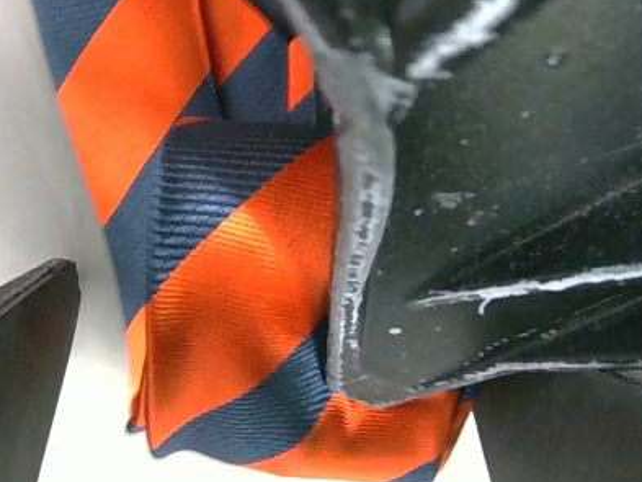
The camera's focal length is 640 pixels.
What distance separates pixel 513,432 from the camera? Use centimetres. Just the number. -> 11.6
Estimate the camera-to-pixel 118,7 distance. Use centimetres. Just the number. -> 11.9
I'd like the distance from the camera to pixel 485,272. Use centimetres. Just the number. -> 7.1
